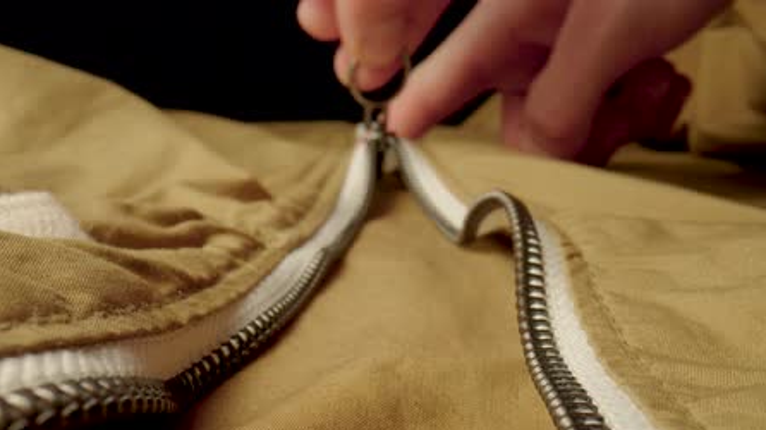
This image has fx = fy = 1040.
(1) Please report the distance between the lens and the zipper slider.
Solution: 31 cm.
